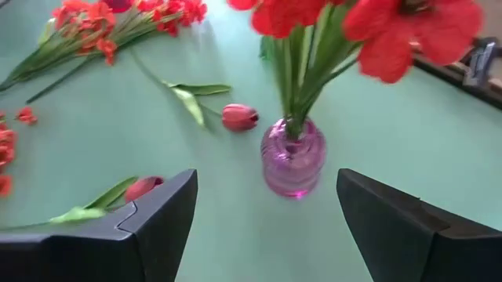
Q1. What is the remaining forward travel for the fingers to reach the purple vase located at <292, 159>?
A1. 4 in

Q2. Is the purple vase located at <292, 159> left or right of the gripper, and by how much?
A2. 1 in to the right

